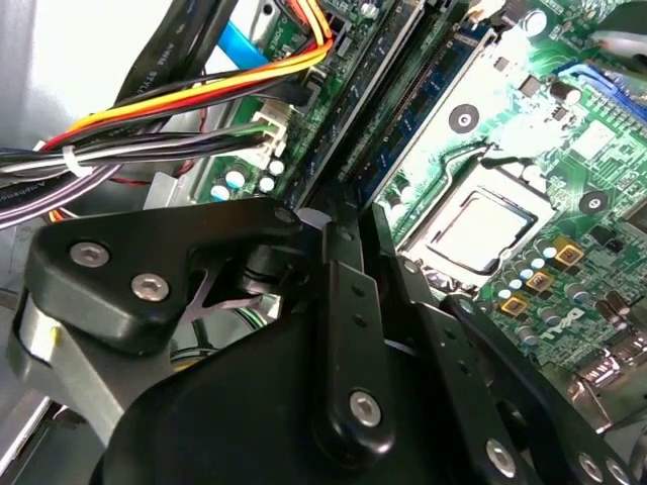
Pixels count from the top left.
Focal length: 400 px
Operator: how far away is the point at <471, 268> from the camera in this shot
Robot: Looking through the camera, the point at <471, 268> is about 19.2 cm away.
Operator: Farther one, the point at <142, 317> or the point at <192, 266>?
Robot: Of the pair the point at <142, 317> and the point at <192, 266>, the one farther out is the point at <192, 266>.
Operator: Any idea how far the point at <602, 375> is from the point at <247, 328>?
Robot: The direct distance between the point at <602, 375> and the point at <247, 328> works out to 20.9 cm.
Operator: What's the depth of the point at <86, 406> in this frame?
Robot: The distance between the lens and the point at <86, 406> is 6.8 cm.
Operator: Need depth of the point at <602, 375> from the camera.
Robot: The camera is separated from the point at <602, 375> by 23.1 cm.
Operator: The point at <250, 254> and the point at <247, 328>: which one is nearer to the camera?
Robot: Between the point at <250, 254> and the point at <247, 328>, the lens is nearest to the point at <250, 254>.
